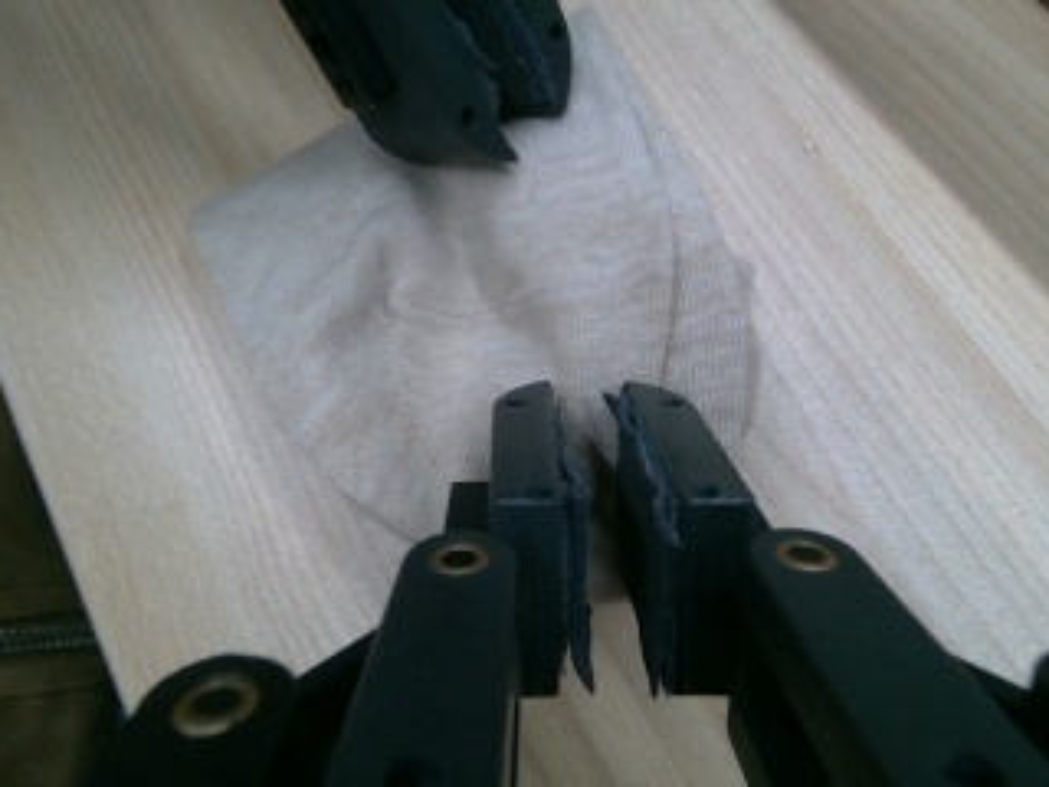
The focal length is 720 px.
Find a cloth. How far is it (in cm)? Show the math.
Position in the image: (427, 286)
Opposite edges: (270, 409), (705, 208)
Span in pixels = √((705 − 270)² + (409 − 208)²) = 479 px
True span ≈ 7.2 cm
Distance from the camera = focal length × true span / span in pixels = 720 × 7.2 / 479 = 10.8 cm
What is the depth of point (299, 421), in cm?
10.7
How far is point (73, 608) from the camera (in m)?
0.168
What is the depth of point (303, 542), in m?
0.125
